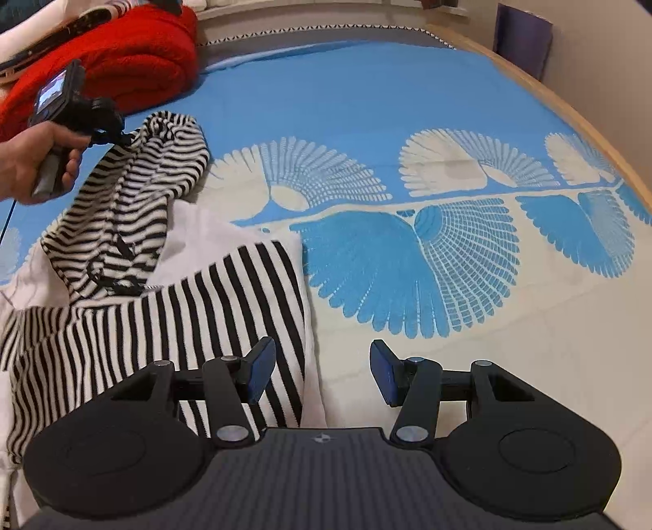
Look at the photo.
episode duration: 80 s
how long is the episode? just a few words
80 s
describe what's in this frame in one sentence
A gripper's two dark jaws are over a bed with a striped garment on a patterned cover, while a hand at the left holds a black device with a small screen.
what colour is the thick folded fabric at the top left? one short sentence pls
It's bright red.
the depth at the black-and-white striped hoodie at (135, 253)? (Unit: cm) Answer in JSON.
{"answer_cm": 29.8}
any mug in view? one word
No
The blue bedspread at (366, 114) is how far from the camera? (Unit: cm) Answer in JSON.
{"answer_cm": 45.3}
